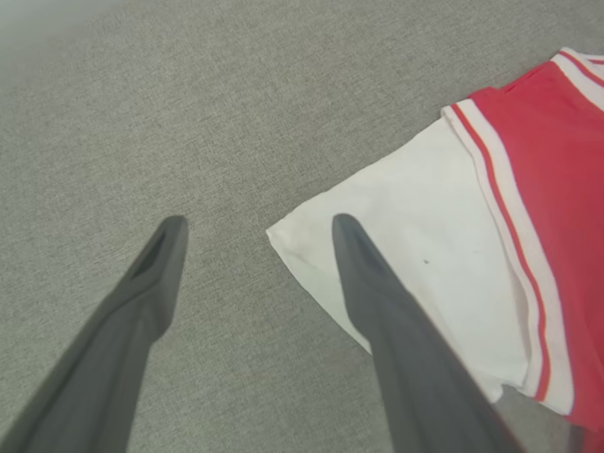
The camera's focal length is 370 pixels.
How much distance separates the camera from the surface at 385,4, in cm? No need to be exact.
25 cm.
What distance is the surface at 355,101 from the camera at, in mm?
229 mm.
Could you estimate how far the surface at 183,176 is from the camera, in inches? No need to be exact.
9 in.
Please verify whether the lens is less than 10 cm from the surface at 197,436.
No.
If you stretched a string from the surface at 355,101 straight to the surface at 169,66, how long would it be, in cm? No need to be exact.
13 cm.
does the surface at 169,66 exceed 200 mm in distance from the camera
Yes.
